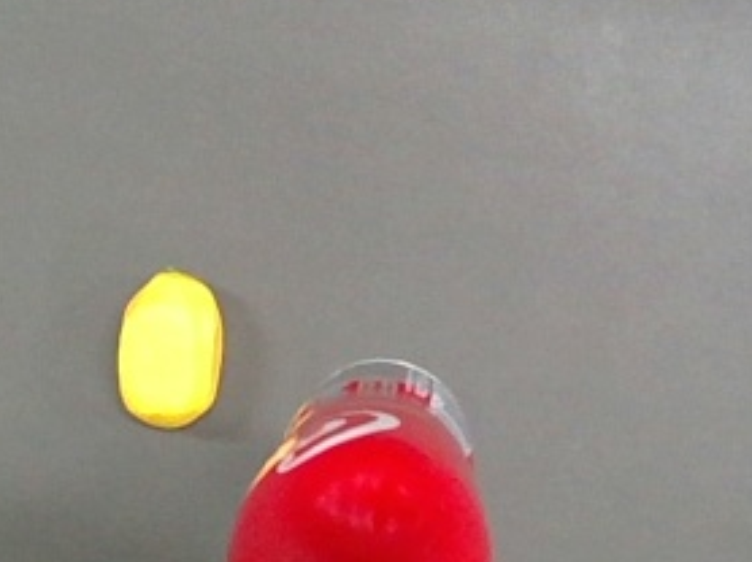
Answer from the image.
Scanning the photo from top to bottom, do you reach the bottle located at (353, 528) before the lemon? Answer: no
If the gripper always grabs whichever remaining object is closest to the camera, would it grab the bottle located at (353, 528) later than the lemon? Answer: no
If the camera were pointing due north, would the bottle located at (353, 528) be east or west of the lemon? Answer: east
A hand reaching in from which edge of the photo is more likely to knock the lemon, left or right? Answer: left
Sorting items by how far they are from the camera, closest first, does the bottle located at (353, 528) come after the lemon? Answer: no
